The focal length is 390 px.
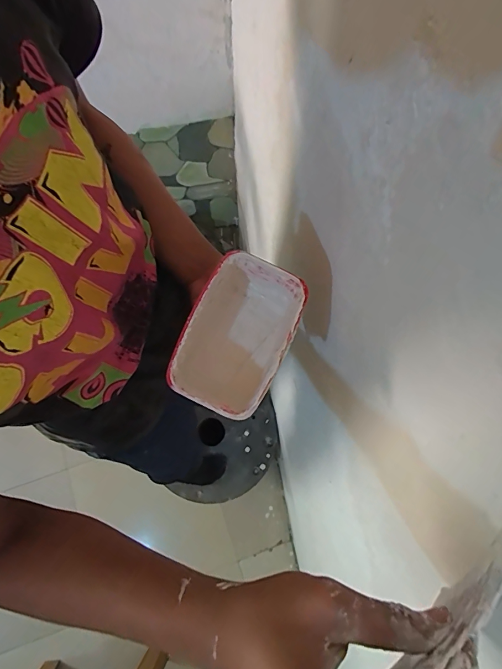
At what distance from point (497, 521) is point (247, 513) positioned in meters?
1.681

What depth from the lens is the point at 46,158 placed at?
0.253 meters

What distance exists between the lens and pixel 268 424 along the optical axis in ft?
4.923

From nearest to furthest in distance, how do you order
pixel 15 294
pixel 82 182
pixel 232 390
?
pixel 15 294, pixel 82 182, pixel 232 390

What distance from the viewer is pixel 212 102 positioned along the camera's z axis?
102.1 cm

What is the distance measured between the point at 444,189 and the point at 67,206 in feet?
0.809

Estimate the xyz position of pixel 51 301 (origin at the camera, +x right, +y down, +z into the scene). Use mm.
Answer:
(-145, -24, 282)

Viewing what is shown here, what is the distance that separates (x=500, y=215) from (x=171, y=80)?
981 millimetres

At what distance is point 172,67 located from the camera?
897mm

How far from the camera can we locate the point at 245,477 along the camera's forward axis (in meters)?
1.445

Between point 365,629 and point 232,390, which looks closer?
point 365,629

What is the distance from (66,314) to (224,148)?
1.059m

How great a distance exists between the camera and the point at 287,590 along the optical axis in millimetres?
222

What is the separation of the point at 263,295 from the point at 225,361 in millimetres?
91

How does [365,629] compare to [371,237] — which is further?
[371,237]

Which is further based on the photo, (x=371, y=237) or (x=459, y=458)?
(x=371, y=237)

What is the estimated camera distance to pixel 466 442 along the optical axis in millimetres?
231

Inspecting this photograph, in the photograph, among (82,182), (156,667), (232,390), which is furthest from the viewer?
(156,667)

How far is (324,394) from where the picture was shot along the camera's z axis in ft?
1.925

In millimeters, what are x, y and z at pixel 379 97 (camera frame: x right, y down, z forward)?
(88, -163, 266)

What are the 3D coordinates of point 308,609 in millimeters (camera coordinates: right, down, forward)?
(30, 145, 205)

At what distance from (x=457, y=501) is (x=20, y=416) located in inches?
14.76

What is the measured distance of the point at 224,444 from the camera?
1.459 meters
